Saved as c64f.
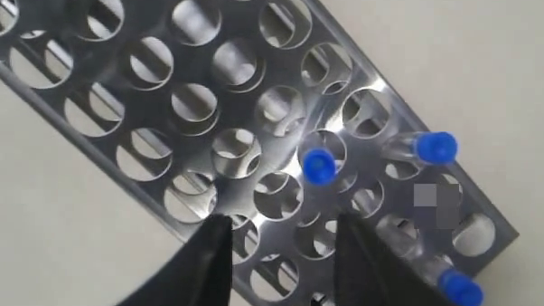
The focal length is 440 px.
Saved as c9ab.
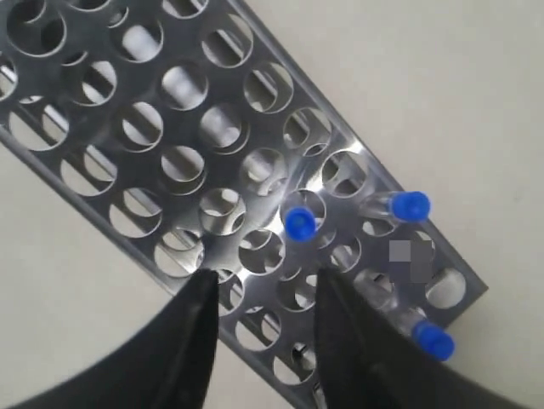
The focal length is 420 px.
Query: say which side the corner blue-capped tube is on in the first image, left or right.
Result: Right
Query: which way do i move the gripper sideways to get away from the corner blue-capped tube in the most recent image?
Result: Left
